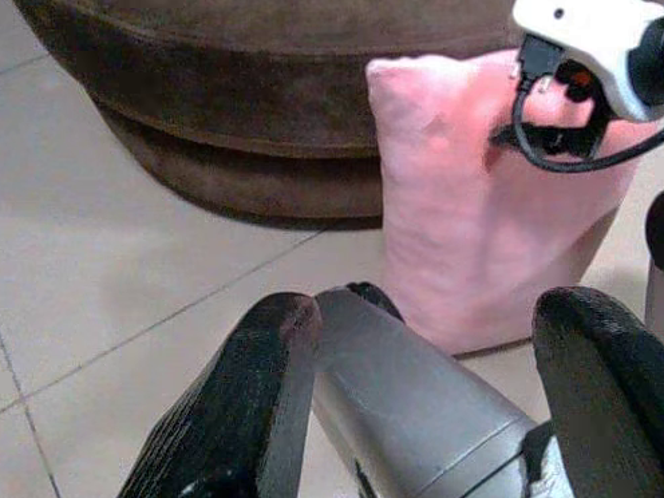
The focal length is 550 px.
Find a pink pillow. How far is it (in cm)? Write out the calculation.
Position in the image: (487, 230)
Opposite edges: (384, 208), (626, 189)
Size in pixels = sqrt((626 - 384)^2 + (208 - 189)^2) = 243 px
Actual size: about 22.2 cm
Depth = focal length * actual size / size in pixels = 550 * 22.2 / 243 = 50.2 cm
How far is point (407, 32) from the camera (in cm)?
44.6
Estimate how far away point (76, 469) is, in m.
0.603
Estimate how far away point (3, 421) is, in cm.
62.7
